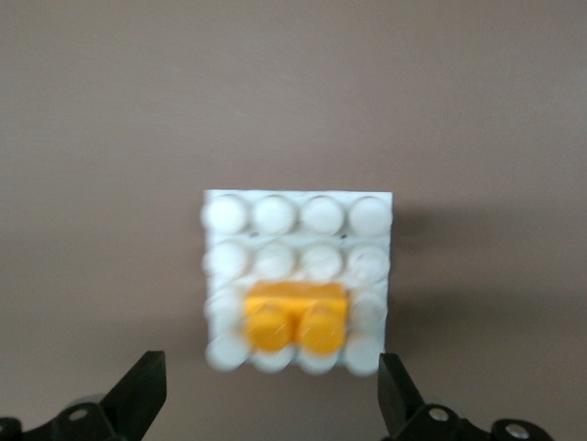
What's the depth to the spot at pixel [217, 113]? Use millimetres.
249 mm or so.
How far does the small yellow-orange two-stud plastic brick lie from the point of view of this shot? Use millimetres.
I'd estimate 220 mm.
